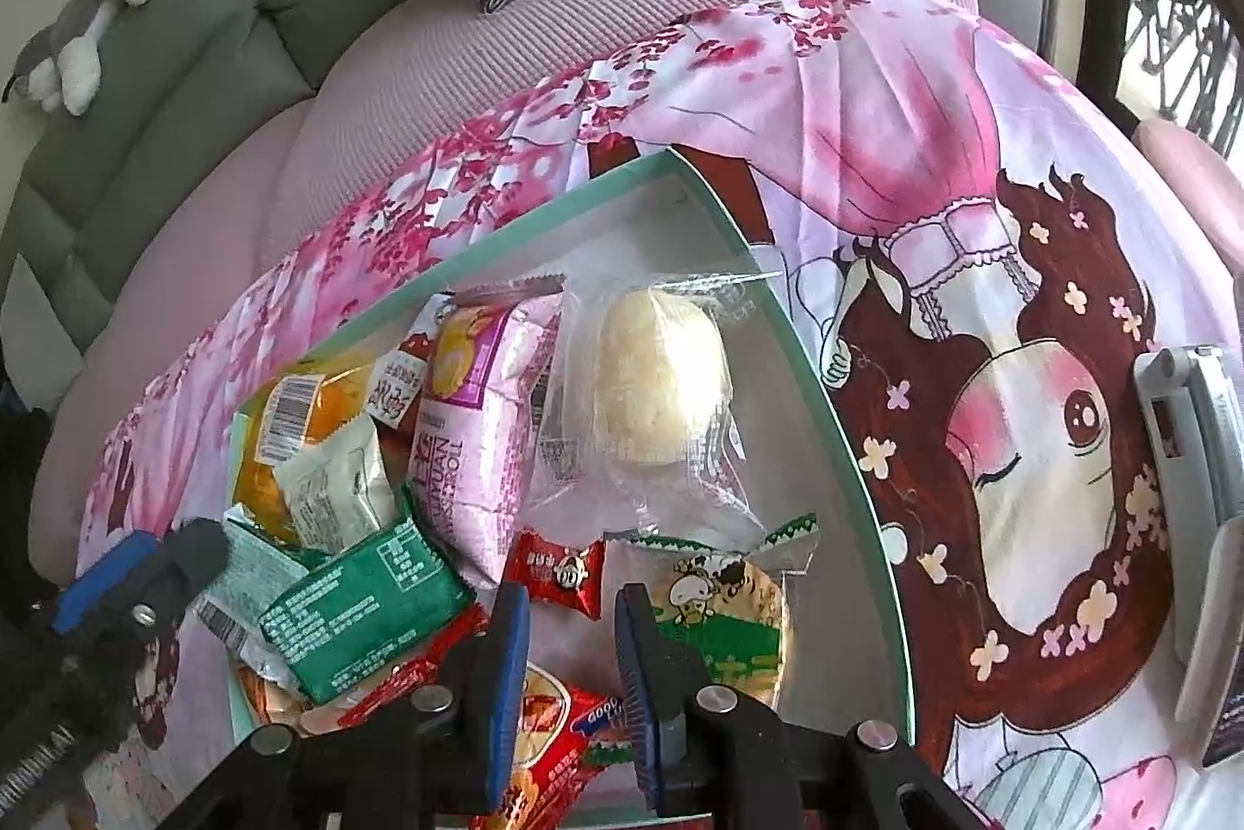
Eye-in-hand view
the pink packet @ (470,455) maximum length	8.8cm
direct distance the red snack packet @ (561,719)–the pink packet @ (470,455)	8.6cm
the pink packet @ (470,455)/the red snack packet @ (561,719) farther from lens	the pink packet
